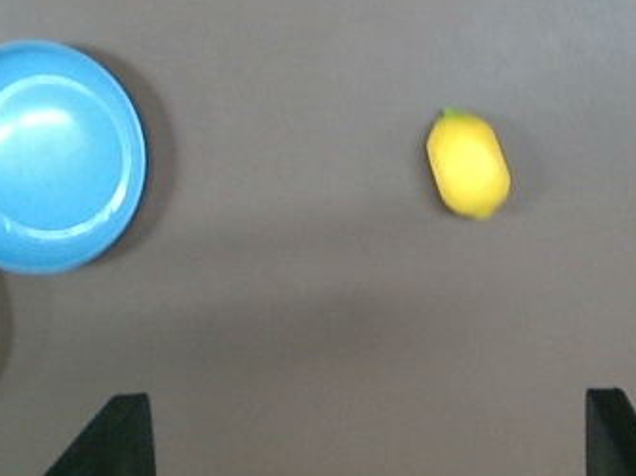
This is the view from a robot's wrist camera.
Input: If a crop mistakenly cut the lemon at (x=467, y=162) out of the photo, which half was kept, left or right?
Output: left
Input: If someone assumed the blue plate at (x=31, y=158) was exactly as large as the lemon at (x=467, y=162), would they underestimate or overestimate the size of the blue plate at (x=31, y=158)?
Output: underestimate
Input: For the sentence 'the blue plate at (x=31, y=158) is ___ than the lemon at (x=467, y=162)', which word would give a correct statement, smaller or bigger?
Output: bigger
